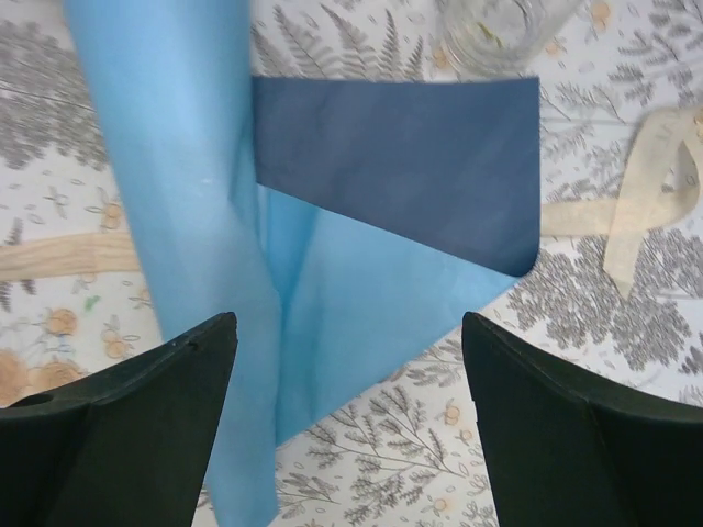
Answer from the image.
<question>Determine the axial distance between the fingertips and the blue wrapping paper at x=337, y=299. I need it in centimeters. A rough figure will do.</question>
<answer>9cm</answer>
